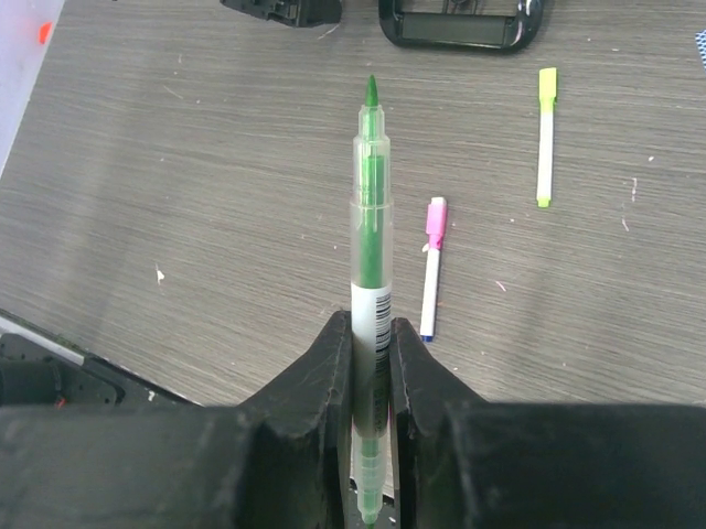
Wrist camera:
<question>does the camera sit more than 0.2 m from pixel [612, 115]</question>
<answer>yes</answer>
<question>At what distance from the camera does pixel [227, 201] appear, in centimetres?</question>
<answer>That's 47.4 cm.</answer>
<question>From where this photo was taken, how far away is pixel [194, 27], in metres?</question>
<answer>Its depth is about 0.542 m.</answer>
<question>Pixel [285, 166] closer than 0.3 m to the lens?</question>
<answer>no</answer>
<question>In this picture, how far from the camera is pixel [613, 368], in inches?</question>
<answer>I'd say 12.1 in.</answer>
